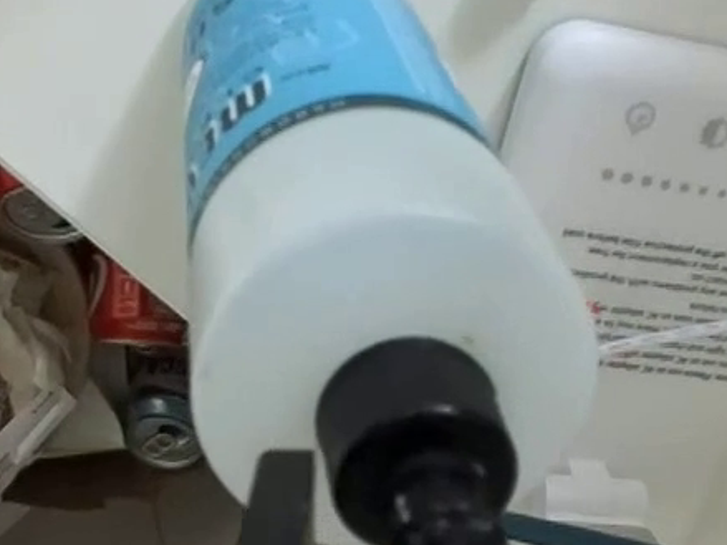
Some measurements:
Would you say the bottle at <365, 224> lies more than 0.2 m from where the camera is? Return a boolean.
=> False
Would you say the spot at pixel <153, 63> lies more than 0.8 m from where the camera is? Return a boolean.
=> False
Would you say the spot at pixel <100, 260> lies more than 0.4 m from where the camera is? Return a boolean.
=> True
